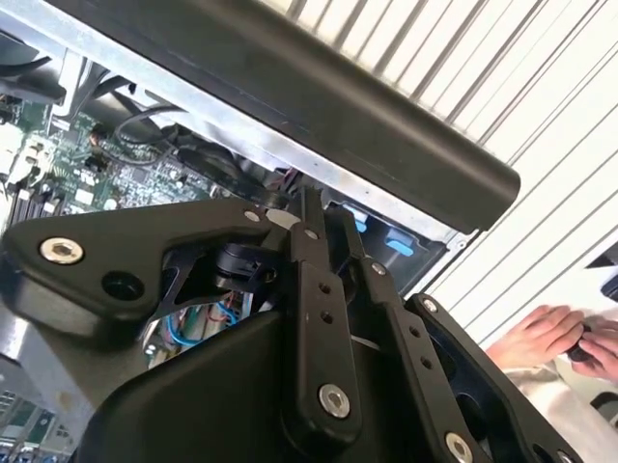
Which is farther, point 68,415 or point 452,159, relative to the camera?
point 452,159

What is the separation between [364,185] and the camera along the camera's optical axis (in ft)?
0.583

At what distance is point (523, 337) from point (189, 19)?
2.120ft

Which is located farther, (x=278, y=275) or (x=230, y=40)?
(x=230, y=40)

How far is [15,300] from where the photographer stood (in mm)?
64

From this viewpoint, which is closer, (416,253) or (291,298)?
(291,298)

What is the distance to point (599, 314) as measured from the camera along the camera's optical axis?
623 mm

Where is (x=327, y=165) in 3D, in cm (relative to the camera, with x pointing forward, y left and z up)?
(17.1, -0.9, 2.9)

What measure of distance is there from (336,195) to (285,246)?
89 mm

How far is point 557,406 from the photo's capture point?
0.763 m

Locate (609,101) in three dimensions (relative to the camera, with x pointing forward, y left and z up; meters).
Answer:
(0.323, -0.258, 0.110)

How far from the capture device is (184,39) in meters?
0.142

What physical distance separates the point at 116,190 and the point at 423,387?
0.328m

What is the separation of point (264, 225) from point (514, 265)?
389 millimetres

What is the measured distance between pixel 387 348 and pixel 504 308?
43.0cm

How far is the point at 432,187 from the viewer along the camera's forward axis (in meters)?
0.180

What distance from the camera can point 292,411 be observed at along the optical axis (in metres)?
0.064

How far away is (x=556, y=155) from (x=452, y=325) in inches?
12.40

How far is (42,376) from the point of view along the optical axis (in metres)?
0.065

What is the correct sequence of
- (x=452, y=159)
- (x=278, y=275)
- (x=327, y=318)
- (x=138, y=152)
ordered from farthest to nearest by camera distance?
(x=138, y=152), (x=452, y=159), (x=278, y=275), (x=327, y=318)

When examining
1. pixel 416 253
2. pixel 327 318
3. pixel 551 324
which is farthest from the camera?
pixel 551 324

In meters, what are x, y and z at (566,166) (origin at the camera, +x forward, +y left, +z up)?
(0.355, -0.243, 0.060)

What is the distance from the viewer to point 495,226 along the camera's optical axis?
39.0 cm
